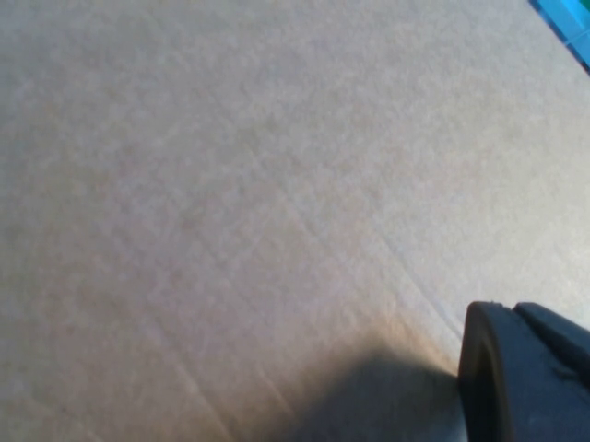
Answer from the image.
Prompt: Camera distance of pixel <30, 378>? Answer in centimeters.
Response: 8.2 cm

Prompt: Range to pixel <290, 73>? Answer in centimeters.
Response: 13.5 cm

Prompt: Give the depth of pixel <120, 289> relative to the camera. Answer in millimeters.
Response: 93 mm

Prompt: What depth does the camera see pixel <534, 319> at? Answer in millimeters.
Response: 107 mm

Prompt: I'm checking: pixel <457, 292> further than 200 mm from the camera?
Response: no

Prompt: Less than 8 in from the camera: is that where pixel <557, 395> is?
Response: yes

